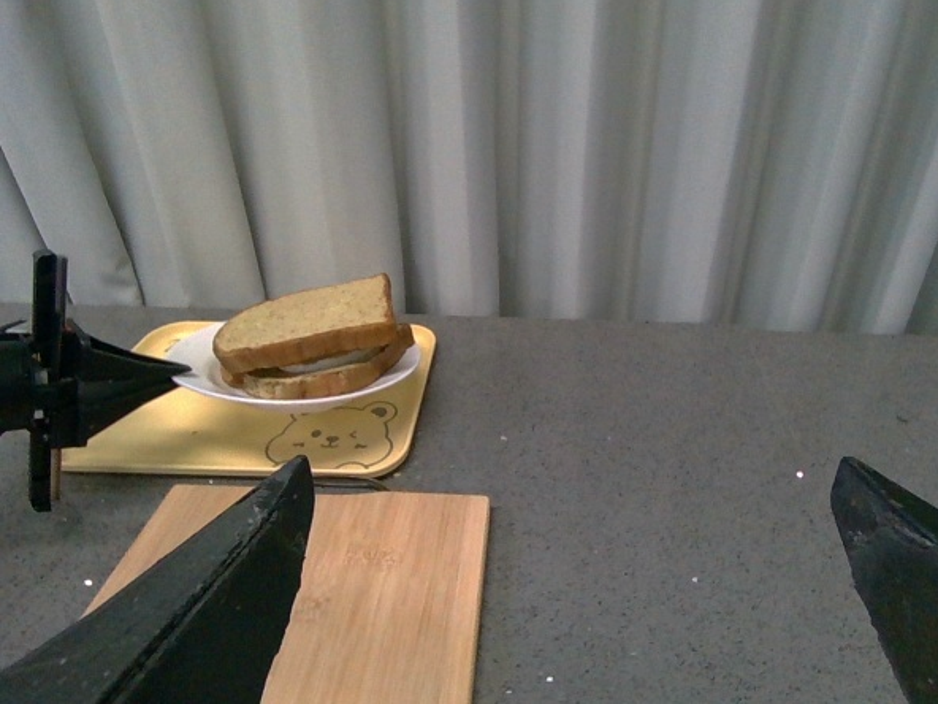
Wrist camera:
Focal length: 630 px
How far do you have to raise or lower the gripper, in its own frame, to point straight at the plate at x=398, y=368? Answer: down: 22.2 centimeters
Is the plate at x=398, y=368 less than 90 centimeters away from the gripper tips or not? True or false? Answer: true
